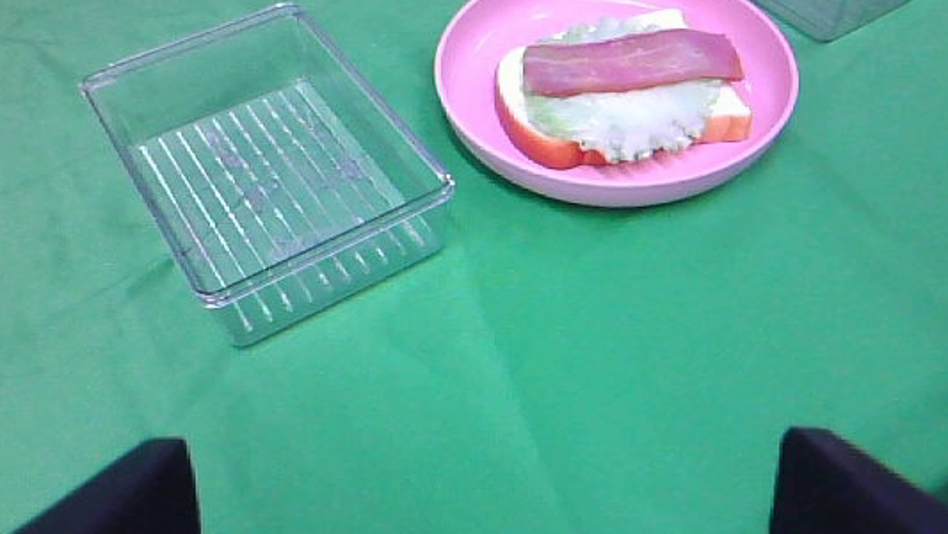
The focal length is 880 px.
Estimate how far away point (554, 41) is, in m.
0.537
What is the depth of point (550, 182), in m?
0.463
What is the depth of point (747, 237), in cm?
46.7
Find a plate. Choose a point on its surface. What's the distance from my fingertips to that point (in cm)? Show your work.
Where the fingertips would meet: pixel (481, 494), depth ≈ 12.1 cm
Plate: pixel (539, 0), depth ≈ 57.7 cm
Ahead = object depth - fingertip depth = 57.7 - 12.1 = 45.6 cm
Right of the fingertips ≈ 3.8 cm
Down from the fingertips ≈ -20.4 cm
Distance = √(ahead² + right² + down²) = √(45.6² + 3.8² + (-20.4)²) = 50.1 cm
